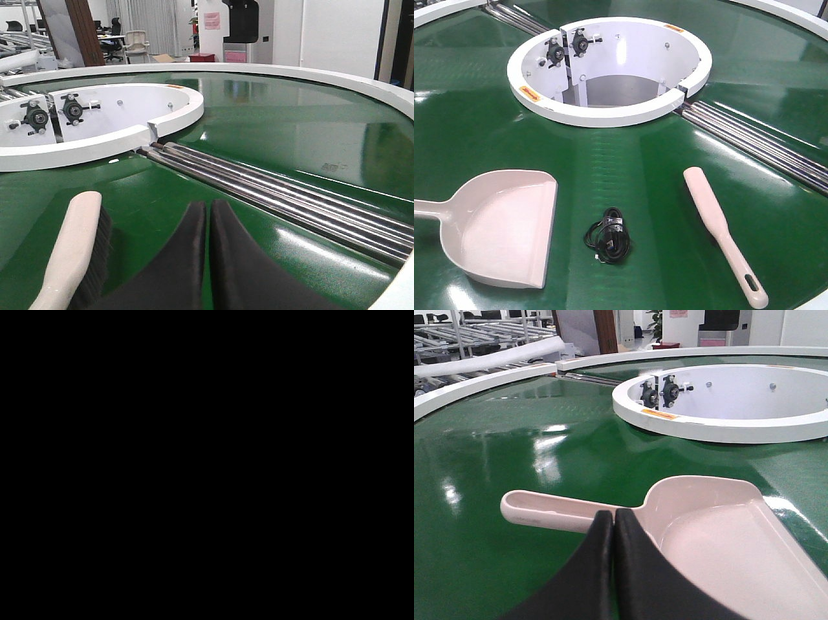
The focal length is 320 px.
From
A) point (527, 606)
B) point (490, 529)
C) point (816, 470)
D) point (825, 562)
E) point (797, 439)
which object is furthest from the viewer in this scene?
point (797, 439)

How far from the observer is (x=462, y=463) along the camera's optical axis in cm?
55.9

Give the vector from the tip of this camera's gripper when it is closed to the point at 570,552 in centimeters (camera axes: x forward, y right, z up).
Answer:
(22.1, -4.6, -7.9)

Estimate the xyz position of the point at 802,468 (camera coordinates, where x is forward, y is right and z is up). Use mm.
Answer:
(471, 279, -25)

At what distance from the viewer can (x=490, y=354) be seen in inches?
67.41

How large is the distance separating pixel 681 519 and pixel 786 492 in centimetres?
15.1

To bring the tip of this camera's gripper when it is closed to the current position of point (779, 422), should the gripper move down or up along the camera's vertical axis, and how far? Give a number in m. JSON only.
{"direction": "up", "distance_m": 0.080}

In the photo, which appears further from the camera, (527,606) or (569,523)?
(569,523)

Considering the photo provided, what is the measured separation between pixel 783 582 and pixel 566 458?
0.370 meters

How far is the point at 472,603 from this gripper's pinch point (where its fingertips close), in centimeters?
23.7

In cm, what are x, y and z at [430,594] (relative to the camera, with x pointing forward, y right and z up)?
(29.9, -16.9, -13.5)

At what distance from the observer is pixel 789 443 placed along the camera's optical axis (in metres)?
0.548

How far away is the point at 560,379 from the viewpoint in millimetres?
1220

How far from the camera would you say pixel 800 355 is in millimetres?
1394

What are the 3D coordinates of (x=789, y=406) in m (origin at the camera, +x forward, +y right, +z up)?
(0.974, 0.535, 0.134)

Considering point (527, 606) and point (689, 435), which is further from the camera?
point (689, 435)

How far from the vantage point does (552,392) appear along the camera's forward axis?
1025 millimetres

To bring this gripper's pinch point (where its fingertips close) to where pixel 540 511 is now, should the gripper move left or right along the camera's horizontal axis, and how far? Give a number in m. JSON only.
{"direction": "left", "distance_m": 0.061}

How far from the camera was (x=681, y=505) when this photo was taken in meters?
0.375

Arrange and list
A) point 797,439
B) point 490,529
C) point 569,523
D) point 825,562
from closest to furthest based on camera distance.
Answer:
point 569,523 → point 825,562 → point 490,529 → point 797,439

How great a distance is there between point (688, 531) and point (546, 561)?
0.156m

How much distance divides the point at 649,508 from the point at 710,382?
871 mm

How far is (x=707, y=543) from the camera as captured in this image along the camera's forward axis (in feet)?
1.110

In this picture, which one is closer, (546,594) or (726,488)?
(546,594)

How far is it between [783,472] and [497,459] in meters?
0.461

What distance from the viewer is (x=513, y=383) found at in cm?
118.4

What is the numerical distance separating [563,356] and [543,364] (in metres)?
0.561
